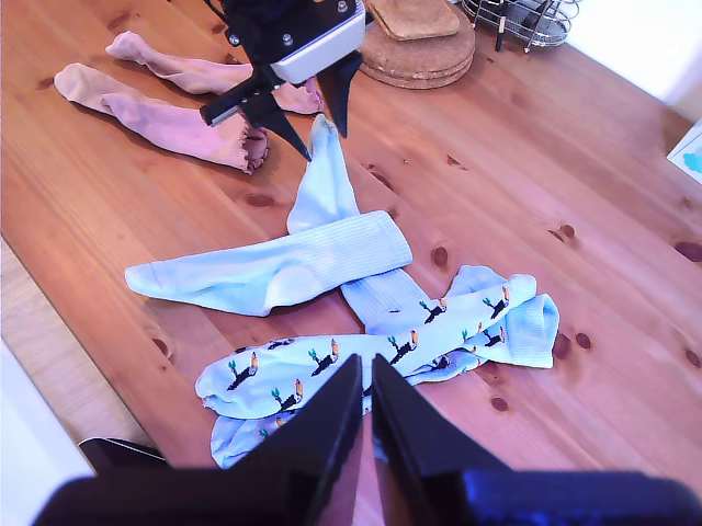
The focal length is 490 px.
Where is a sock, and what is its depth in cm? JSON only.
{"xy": [173, 128], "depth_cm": 51.2}
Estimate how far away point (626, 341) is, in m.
0.46
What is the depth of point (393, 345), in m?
0.38
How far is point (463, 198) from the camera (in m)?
0.53
